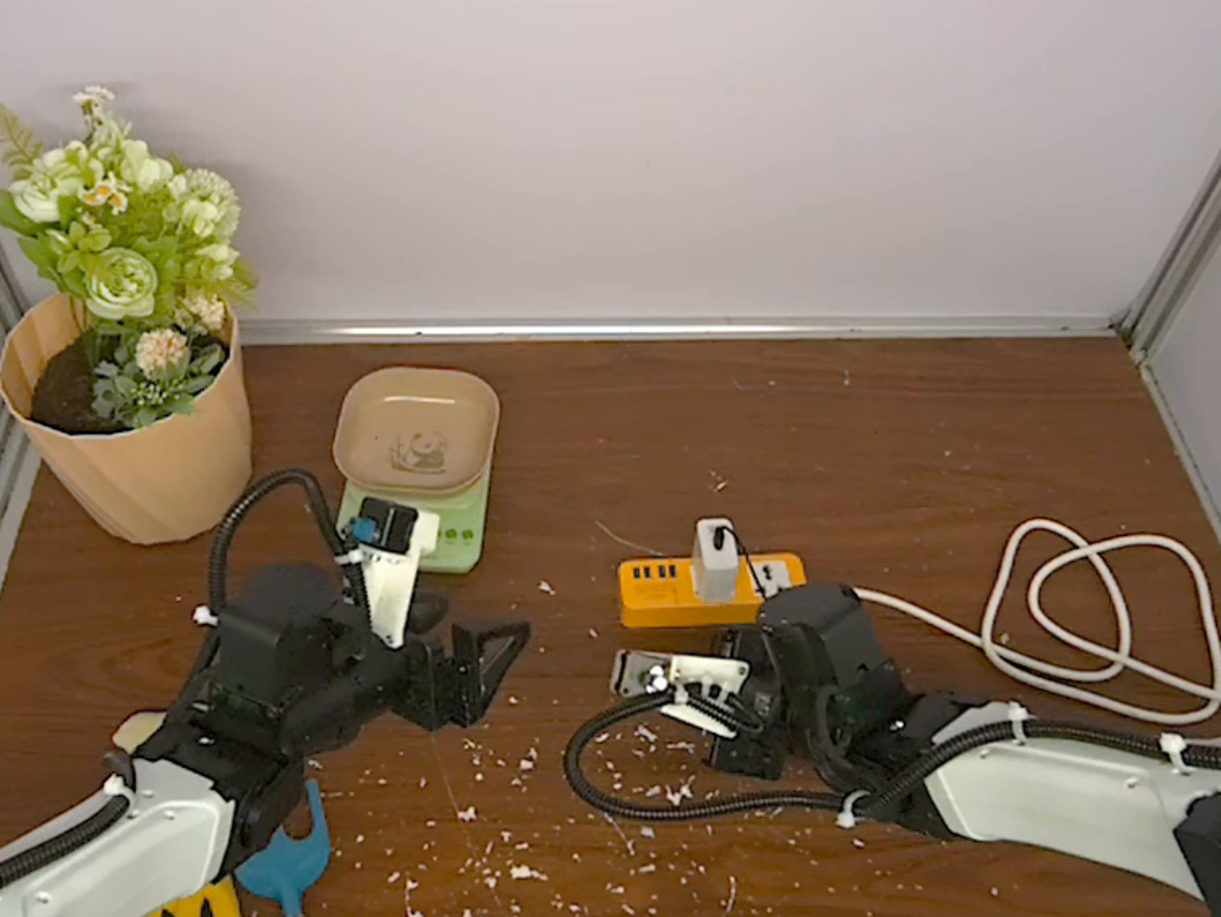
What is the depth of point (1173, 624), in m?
1.008
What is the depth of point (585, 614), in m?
1.016
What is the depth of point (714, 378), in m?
1.203
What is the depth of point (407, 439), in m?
1.101
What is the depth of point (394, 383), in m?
1.102
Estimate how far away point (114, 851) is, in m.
0.550
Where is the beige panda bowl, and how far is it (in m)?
(400, 431), 1.103 m
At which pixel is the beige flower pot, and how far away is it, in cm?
(146, 420), 92.1 cm
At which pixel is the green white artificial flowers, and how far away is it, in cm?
(143, 253), 91.8 cm
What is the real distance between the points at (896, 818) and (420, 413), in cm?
57.0
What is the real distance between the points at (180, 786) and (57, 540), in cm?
52.6
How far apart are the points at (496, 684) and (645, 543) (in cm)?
31.8
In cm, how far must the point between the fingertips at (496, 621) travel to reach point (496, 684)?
7.3
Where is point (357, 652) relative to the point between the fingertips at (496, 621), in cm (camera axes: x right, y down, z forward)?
-8.8, 0.5, -9.2
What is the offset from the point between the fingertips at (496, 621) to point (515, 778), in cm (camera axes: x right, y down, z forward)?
1.4, 13.5, 7.5
